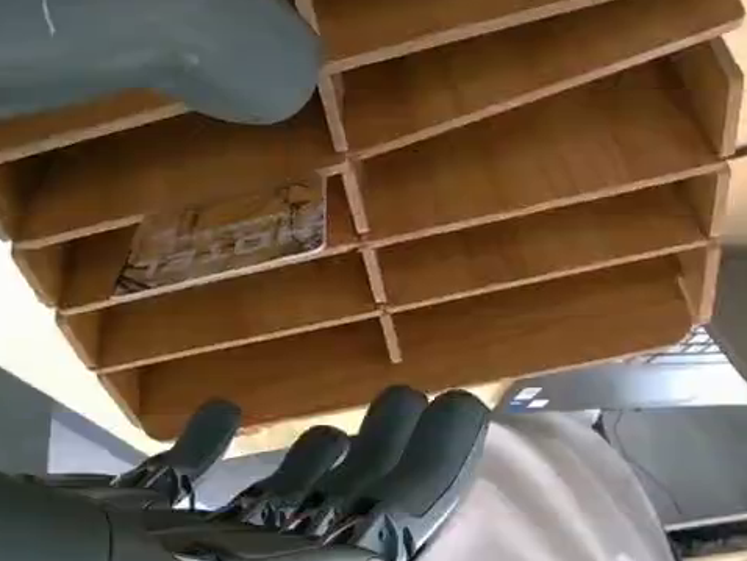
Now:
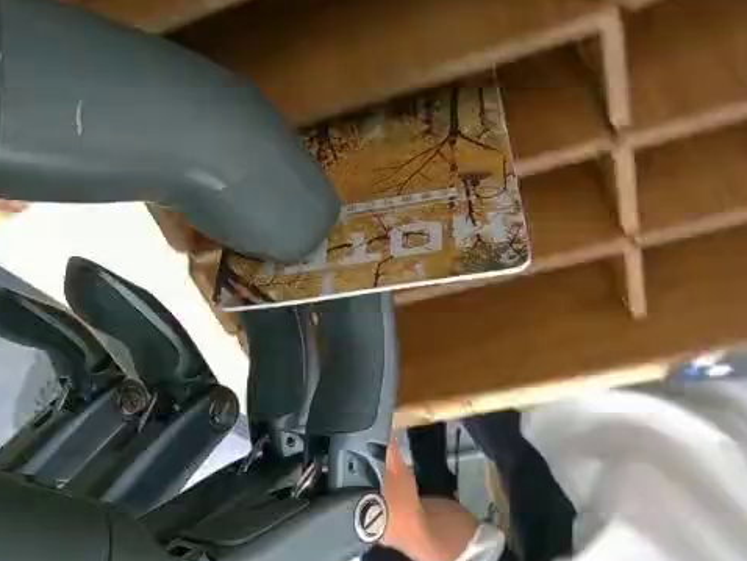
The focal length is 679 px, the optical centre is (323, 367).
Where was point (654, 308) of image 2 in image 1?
[406, 357]
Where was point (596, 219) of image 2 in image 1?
[355, 294]
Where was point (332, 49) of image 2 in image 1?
[155, 159]
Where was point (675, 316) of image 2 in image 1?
[424, 362]
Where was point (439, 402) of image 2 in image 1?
[245, 427]
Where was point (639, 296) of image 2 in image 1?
[394, 347]
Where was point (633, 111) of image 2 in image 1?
[369, 223]
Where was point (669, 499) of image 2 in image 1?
[504, 518]
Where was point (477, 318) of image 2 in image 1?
[280, 361]
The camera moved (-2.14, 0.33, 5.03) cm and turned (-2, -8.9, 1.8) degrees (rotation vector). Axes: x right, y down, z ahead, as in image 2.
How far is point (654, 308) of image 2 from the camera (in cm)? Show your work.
In image 1: (406, 357)
Lens distortion: small
Without the rotation = (406, 357) rotated by (2, 8.9, -1.8) degrees = (515, 328)
Disparity in x = 515 − 654 = -139 px
Pixels from centre = 515 − 323 = 192 px
Depth = (focal length × move right − pixels from centre × move ahead) / disparity = (679 × (-2.14) − 192 × 5.03) / (-139) = (-1453.06 − 965.76) / (-139) = -2418.82 / (-139) = 17.4 cm
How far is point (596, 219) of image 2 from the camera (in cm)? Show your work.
In image 1: (355, 294)
Lens distortion: small
Without the rotation = (355, 294) rotated by (2, 8.9, -1.8) degrees = (460, 266)
Disparity in x = 460 − 596 = -136 px
Pixels from centre = 460 − 323 = 137 px
Depth = (focal length × move right − pixels from centre × move ahead) / disparity = (679 × (-2.14) − 137 × 5.03) / (-136) = (-1453.06 − 689.11) / (-136) = -2142.17 / (-136) = 15.8 cm
